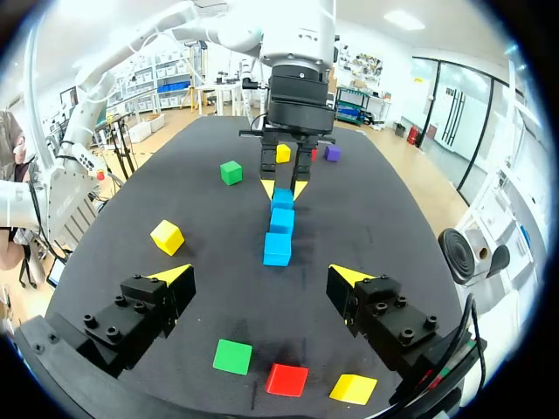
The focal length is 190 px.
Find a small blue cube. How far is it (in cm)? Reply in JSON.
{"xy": [276, 243], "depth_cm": 21.1}
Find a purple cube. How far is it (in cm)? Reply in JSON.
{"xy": [333, 153], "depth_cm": 42.0}
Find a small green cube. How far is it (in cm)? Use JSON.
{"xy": [231, 170], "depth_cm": 32.0}
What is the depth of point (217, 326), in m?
0.157
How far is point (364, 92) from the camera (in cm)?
333.8
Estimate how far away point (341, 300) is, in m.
0.082
